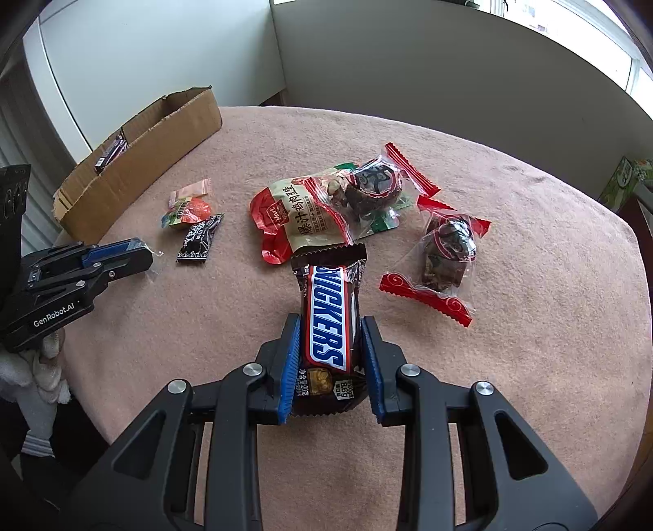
At what distance from the camera does point column 425, row 347 appear?
A) 7.0 centimetres
B) 22.7 centimetres
C) 3.9 centimetres
D) 12.6 centimetres
D) 12.6 centimetres
Compute the depth of point column 316, row 360 in camera coordinates.
A) 4.9 centimetres
B) 2.6 centimetres
C) 9.4 centimetres
D) 1.3 centimetres
C) 9.4 centimetres
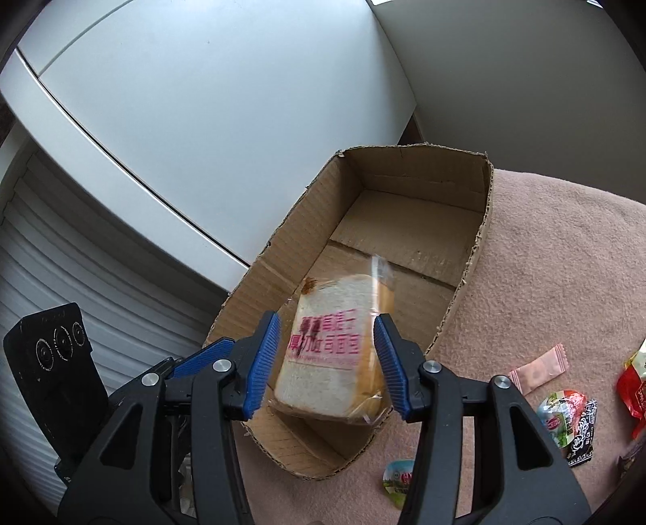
At what distance from the camera does point column 181, row 114 appear?
A) 41.7 centimetres
B) 20.1 centimetres
B) 20.1 centimetres
Compute the depth of point column 391, row 441 in camera coordinates.
A) 14.0 centimetres
B) 24.1 centimetres
C) 41.5 centimetres
D) 71.2 centimetres
A) 14.0 centimetres
